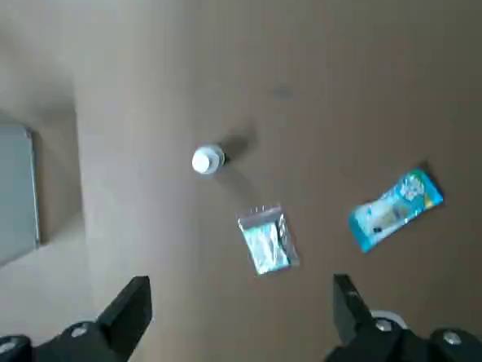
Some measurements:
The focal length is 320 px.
[INFO] the small white bottle lateral side: left
[INFO] fingertips to the small white bottle along approach axis (m): 0.356
